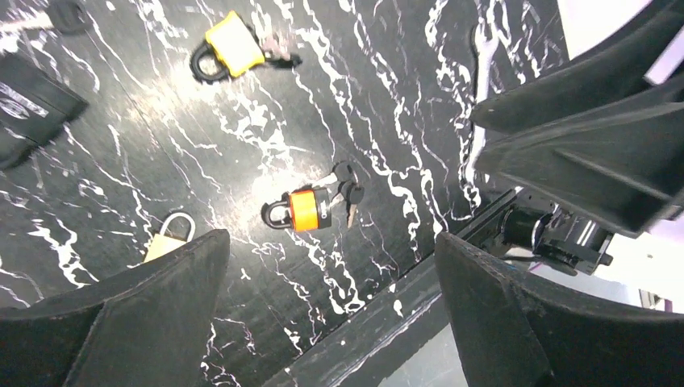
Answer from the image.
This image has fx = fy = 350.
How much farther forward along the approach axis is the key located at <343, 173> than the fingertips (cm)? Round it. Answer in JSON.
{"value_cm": 20}
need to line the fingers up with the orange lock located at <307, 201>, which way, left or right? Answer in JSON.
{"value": "left"}
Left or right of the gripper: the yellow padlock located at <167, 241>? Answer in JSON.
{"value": "left"}
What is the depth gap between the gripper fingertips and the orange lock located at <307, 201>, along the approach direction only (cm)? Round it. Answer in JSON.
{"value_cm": 16}
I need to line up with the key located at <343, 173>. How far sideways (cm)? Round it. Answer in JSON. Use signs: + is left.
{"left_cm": -1}
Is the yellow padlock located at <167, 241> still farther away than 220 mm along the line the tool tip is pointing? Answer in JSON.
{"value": false}
